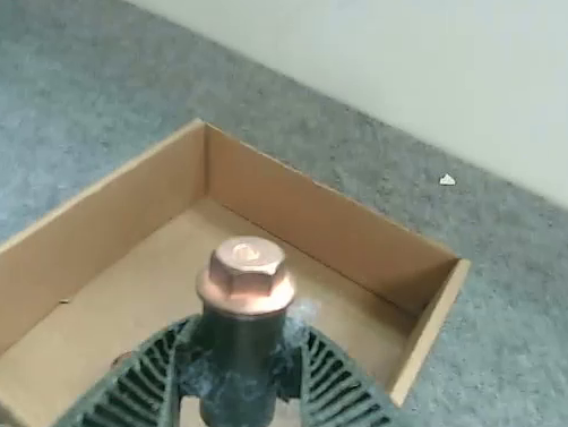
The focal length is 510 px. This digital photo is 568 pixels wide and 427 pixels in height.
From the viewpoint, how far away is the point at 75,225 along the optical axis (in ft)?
0.711

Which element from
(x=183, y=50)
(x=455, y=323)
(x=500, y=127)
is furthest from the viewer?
(x=183, y=50)

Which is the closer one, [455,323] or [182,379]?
[182,379]

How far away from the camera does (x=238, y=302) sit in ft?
0.309

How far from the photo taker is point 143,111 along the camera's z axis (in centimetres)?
35.7

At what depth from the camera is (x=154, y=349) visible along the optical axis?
102 millimetres

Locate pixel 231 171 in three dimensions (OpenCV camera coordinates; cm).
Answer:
(-2.8, -2.2, 27.3)

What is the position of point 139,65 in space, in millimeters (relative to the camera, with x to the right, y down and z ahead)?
(-113, -115, 400)

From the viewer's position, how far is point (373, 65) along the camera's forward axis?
36.3 centimetres

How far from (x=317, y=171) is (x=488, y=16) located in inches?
5.22

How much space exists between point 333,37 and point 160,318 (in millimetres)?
239

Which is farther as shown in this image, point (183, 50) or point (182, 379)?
point (183, 50)

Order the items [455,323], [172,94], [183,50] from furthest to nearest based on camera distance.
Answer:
1. [183,50]
2. [172,94]
3. [455,323]

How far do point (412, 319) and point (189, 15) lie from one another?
0.323 meters

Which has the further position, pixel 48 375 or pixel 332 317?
pixel 332 317

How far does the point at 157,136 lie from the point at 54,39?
153 millimetres

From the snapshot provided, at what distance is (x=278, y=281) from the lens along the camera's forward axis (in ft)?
0.321

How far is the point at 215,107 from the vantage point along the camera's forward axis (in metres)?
0.372

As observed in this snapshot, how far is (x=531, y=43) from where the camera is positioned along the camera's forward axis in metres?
0.298

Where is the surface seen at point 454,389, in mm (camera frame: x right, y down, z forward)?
(77, 79, 231)

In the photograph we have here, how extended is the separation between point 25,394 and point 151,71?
10.47 inches

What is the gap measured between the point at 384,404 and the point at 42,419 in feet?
0.527

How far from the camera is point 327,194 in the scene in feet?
0.796
